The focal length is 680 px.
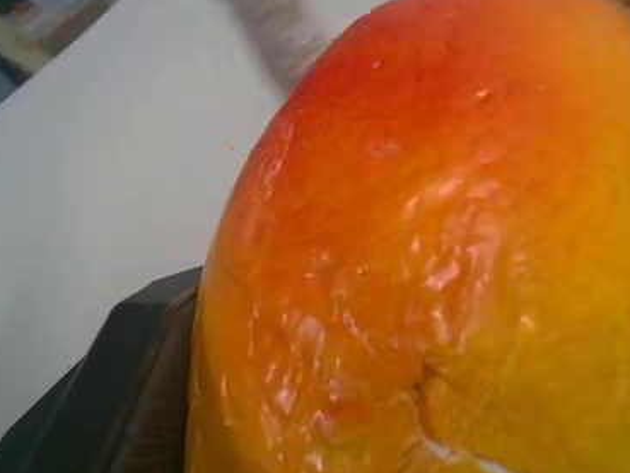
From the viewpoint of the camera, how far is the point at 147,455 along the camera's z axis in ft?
0.206

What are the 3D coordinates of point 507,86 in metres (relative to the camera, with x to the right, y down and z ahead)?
(0.019, -0.015, 0.066)

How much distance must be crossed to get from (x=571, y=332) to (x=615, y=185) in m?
0.015

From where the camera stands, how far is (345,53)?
77mm

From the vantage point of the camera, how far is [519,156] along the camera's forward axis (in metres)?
0.062

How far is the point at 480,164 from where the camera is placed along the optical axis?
6.2cm

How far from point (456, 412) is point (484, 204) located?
0.061ft

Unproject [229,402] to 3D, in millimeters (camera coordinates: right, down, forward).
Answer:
(-8, 15, 63)

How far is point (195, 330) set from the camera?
0.233 feet

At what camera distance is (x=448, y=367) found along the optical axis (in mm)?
57

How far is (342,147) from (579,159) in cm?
2.3

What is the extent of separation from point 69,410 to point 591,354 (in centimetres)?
4.7

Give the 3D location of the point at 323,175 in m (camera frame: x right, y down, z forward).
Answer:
(0.001, -0.006, 0.067)

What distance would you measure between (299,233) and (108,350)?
0.076 ft

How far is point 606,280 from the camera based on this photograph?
5.8 cm

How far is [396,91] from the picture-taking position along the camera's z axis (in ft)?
0.226

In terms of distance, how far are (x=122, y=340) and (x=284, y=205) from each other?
0.87 inches

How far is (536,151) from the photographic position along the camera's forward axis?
62 mm
